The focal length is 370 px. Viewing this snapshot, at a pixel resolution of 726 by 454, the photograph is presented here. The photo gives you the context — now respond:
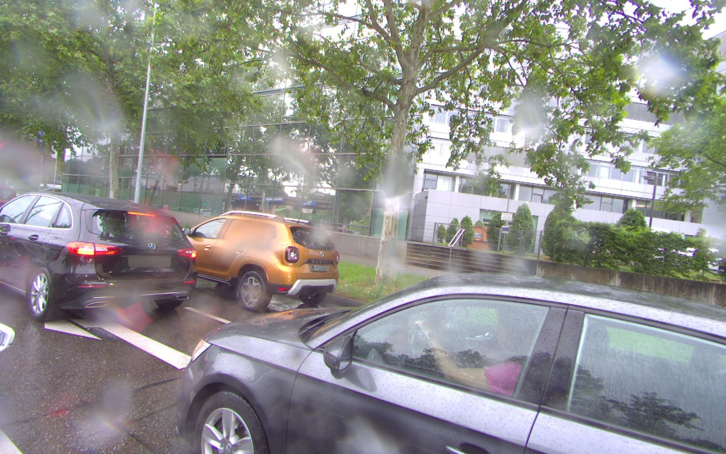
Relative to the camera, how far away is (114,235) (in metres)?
4.95

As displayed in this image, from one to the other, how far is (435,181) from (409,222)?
1060 inches

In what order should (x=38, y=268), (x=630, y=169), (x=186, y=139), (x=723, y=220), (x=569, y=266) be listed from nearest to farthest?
(x=38, y=268) < (x=630, y=169) < (x=569, y=266) < (x=186, y=139) < (x=723, y=220)

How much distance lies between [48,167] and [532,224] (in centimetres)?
7341

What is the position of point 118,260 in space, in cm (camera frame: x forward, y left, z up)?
(458, 303, -27)

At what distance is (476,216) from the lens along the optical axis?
38.0 metres

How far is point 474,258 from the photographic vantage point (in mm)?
18350

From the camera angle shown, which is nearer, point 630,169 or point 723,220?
point 630,169

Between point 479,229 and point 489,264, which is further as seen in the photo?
point 479,229

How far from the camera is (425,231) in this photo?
37.6 m

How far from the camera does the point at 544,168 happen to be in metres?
8.46

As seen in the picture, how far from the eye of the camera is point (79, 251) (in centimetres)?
430

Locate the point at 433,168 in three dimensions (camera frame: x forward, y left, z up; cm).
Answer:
(4365, -811, 769)

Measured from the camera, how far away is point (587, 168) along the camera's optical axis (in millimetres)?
8602

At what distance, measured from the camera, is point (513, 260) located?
58.1ft

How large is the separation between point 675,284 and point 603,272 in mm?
2228

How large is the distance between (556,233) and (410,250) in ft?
23.2

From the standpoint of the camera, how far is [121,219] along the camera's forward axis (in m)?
4.79

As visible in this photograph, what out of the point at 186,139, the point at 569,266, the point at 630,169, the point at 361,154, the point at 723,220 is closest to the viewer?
the point at 630,169

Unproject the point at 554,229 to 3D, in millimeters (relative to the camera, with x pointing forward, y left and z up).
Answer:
(16916, -8585, 314)

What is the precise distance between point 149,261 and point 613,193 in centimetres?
5245

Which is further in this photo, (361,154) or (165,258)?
(361,154)

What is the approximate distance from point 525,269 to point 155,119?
21.5 metres
